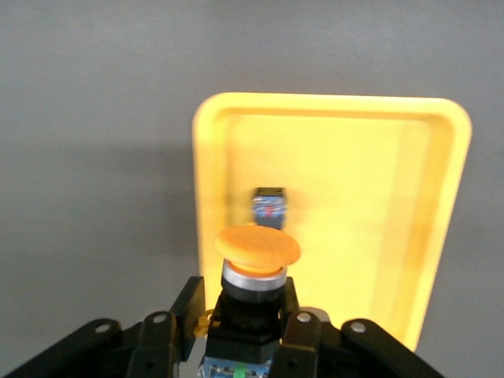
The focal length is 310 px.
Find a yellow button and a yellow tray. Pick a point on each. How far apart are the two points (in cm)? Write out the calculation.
Yellow button: pixel (261, 250), depth ≈ 12.9 cm
Yellow tray: pixel (368, 167), depth ≈ 33.3 cm
Difference across the image ≈ 13.2 cm
Depth difference = 33.3 - 12.9 = 20.4 cm
Straight-line distance = sqrt(difference across the image^2 + depth difference^2) = sqrt(13.2^2 + 20.4^2) = 24.3 cm
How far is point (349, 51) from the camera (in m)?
0.298
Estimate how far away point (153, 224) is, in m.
0.382
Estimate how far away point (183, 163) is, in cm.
35.2
